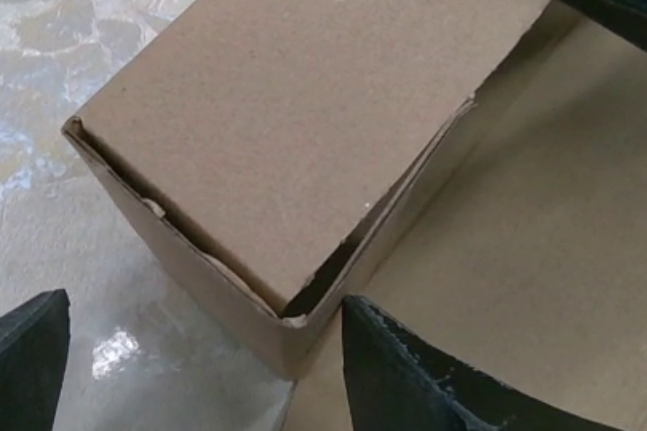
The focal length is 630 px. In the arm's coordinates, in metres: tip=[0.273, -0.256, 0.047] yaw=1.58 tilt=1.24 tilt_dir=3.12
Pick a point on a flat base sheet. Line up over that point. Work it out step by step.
Flat base sheet: pixel (548, 283)
Going straight down, the gripper lands at: (204, 310)
Gap right in the image ≈ 0.115 m
Gap up in the image ≈ 0.020 m
Image right, in the arm's axes = (cos(yaw), sin(yaw)) = (cos(1.58), sin(1.58)) = (-0.009, 1.000)
Image up, in the arm's axes = (-sin(yaw), cos(yaw)) = (-1.000, -0.009)
Move = gap right · image right + gap up · image up = 0.115 · (-0.009, 1.000) + 0.020 · (-1.000, -0.009) = (-0.021, 0.115) m
Goal = tip + move = (0.273, -0.256) + (-0.021, 0.115) = (0.252, -0.141) m
Distance to move = √((-0.021)² + 0.115²) = 0.117 m
Lined up before the move (within 0.02 m)? 0.117 ≥ 0.02, so no
